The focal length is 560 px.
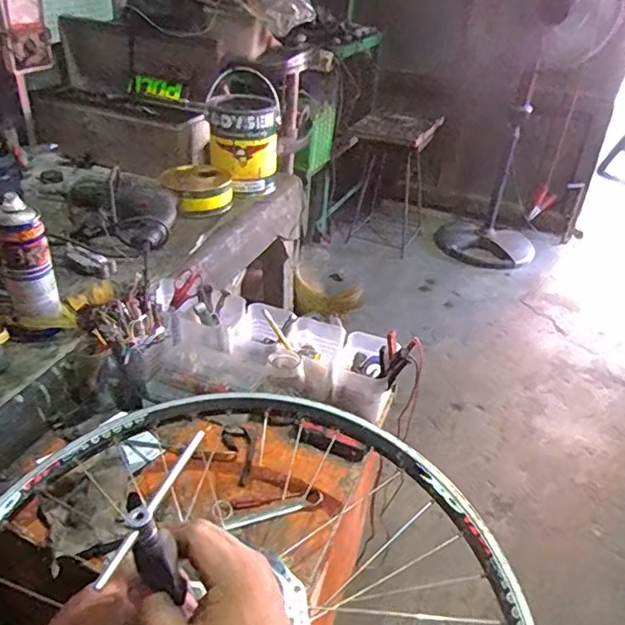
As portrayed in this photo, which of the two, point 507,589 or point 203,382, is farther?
point 203,382

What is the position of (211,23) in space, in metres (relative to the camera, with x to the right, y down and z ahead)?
(-0.258, -0.737, 1.440)

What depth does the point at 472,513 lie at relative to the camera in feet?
1.976

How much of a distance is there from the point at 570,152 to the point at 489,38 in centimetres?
57.9

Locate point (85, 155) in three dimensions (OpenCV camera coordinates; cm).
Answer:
(-59.7, -41.2, 148.5)

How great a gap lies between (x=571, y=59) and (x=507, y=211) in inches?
25.39

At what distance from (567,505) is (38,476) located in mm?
1227

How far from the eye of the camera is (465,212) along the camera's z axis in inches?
101.19

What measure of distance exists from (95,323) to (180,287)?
0.201m

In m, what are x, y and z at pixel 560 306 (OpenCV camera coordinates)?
(0.922, -0.023, 2.096)

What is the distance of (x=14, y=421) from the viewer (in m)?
0.773

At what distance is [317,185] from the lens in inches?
86.59

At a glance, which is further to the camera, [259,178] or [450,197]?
[450,197]

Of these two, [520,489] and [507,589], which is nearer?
[507,589]

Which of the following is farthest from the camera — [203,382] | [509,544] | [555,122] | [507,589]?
[555,122]

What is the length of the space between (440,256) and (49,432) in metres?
1.842

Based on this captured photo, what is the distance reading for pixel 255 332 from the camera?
0.987 meters

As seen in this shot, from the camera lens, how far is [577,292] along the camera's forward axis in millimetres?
2182

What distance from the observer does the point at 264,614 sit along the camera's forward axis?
0.366 meters

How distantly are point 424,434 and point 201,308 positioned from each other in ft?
2.650

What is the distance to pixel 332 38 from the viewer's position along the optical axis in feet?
6.766

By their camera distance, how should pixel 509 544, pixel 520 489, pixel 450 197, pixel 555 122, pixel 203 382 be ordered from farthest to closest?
pixel 450 197
pixel 555 122
pixel 520 489
pixel 509 544
pixel 203 382

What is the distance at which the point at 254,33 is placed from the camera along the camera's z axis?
4.877 ft
